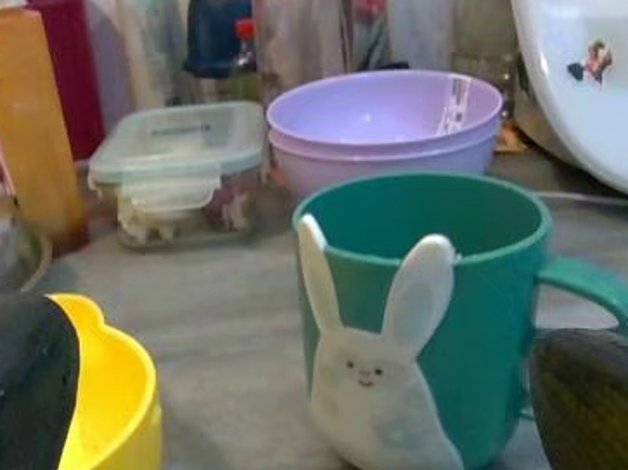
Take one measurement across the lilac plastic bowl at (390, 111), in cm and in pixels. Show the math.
Real span ≈ 14.2 cm
Edges: (267, 115), (499, 109)
Span in the image = √((499 − 267)² + (115 − 109)²) = 232 px
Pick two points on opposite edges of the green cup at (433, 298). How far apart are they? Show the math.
Real span ≈ 10.3 cm
Edges: (310, 408), (542, 203)
Span in the image = √((542 − 310)² + (408 − 203)²) = 310 px
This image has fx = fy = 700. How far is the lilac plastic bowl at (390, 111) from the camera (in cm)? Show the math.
Depth = focal length × real span / span in the image = 700 × 14.2 / 232 = 42.8 cm
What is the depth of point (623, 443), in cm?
7.7
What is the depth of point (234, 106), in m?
0.528
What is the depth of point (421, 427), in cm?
22.1
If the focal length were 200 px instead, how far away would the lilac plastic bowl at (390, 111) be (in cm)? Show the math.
Depth = focal length × real span / span in the image = 200 × 14.2 / 232 = 12.2 cm
